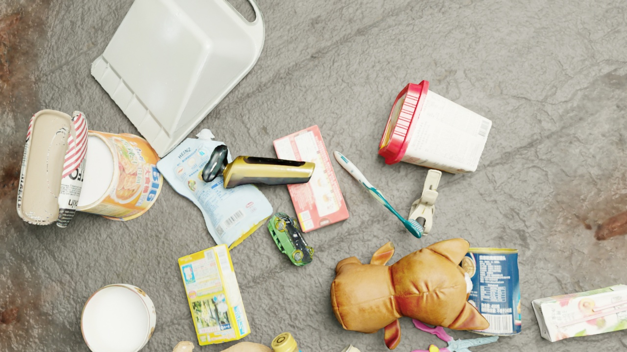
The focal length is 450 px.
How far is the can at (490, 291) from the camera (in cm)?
61.4
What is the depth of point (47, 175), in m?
0.584
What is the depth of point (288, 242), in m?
0.665
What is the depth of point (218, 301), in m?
0.669
